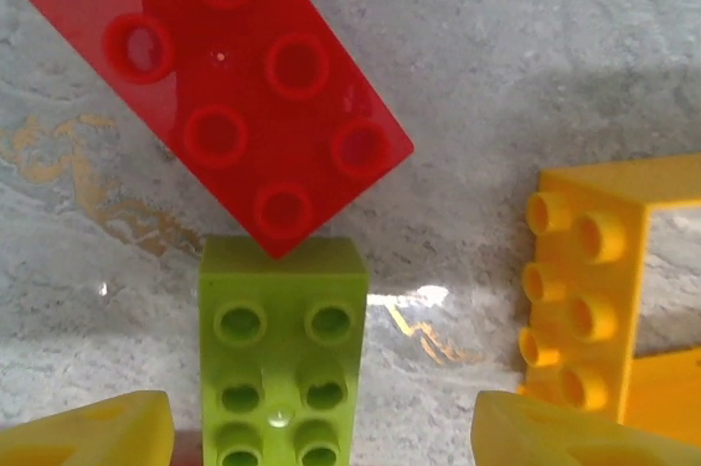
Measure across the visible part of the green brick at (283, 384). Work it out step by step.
Actual span ≈ 3.1 cm
Edges: (202, 383), (358, 386)
Span in the image = √((358 − 202)² + (386 − 383)²) = 156 px
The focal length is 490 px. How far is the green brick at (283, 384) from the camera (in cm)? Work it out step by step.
Depth = focal length × actual span / span in the image = 490 × 3.1 / 156 = 9.7 cm
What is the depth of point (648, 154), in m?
0.11
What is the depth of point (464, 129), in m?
0.10
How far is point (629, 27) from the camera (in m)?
0.10
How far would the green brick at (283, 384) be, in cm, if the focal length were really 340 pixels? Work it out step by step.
Depth = focal length × actual span / span in the image = 340 × 3.1 / 156 = 6.8 cm
